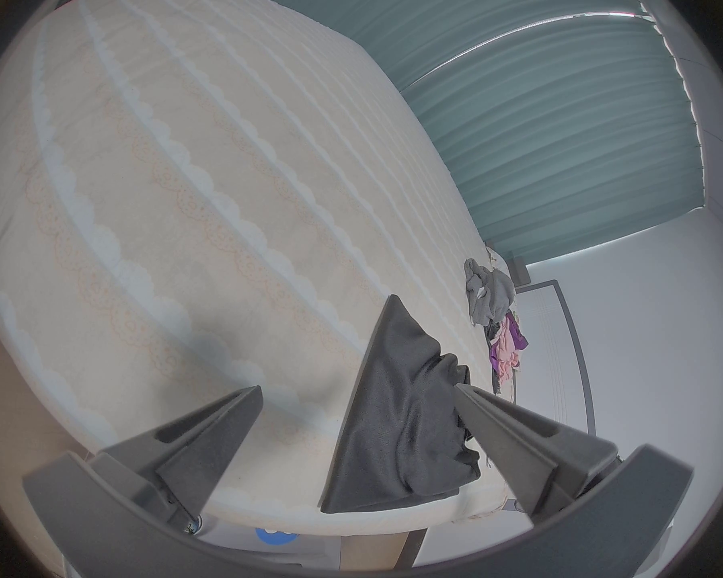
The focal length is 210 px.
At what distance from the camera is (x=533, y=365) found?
3.243 ft

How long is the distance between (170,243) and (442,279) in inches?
16.51

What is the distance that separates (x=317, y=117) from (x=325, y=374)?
1.016 ft

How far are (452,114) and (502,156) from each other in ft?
1.47

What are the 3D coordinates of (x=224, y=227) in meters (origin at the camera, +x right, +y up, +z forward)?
(-0.093, 0.042, 0.123)

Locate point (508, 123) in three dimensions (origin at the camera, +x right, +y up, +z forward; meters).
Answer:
(0.954, 1.074, 0.952)

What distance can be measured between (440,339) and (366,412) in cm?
21.7

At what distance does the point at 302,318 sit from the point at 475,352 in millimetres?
511

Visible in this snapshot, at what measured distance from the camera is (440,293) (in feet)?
1.25

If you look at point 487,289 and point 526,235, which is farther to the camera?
point 526,235

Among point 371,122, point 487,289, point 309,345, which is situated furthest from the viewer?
point 487,289

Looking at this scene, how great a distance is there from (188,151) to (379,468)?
303mm

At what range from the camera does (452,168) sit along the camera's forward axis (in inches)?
51.70

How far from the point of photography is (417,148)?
614mm

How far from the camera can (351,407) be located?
16.5 centimetres

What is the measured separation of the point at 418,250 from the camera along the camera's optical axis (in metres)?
0.35

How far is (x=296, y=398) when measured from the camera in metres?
0.13

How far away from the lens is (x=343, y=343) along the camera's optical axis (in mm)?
180

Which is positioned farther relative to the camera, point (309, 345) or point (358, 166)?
point (358, 166)

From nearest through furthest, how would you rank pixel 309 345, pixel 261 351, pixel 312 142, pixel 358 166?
pixel 261 351
pixel 309 345
pixel 312 142
pixel 358 166

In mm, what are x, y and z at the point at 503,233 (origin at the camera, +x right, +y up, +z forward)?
(1175, 459, 1495)

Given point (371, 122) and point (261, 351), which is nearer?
point (261, 351)

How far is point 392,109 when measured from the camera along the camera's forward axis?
1.825ft
